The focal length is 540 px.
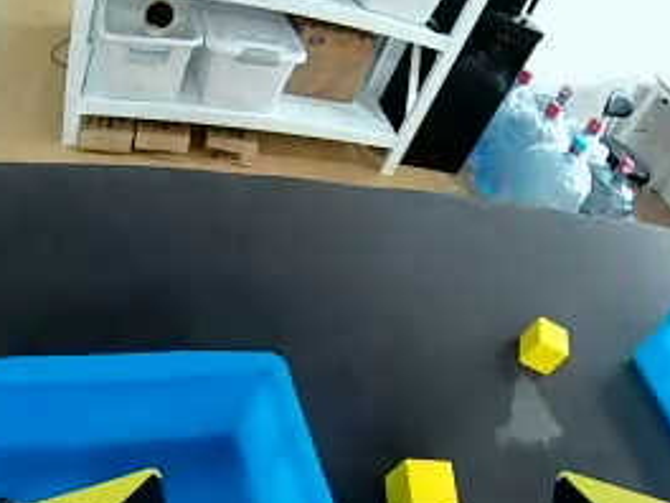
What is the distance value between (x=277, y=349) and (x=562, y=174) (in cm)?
157.7

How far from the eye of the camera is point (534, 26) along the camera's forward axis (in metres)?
1.661

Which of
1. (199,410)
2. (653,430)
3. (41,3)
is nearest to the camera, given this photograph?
(199,410)

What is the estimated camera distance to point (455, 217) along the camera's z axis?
1.748ft

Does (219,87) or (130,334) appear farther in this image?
(219,87)

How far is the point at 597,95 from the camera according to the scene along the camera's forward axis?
273.3 cm

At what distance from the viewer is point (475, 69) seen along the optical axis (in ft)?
5.676

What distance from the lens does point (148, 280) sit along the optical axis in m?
0.341

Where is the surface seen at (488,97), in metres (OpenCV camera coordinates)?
(0.551, -0.563, 1.832)

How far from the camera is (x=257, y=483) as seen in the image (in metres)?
0.261

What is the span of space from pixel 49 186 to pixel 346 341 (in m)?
0.250

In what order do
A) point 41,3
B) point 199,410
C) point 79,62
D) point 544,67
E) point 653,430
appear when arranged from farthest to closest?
point 544,67
point 41,3
point 79,62
point 653,430
point 199,410

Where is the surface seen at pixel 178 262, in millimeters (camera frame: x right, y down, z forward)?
(-108, 7, 361)

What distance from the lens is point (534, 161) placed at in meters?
1.770

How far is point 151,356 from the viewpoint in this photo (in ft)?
0.756

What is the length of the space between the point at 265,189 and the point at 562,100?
2052 millimetres

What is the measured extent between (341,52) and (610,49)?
1.783m

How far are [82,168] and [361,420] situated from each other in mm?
284

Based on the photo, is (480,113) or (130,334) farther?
(480,113)

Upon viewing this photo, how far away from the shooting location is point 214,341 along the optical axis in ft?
1.073

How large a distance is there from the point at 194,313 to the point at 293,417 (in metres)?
0.129

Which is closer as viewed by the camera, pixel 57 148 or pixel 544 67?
pixel 57 148

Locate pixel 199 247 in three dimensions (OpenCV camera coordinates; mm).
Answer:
(-98, -3, 378)
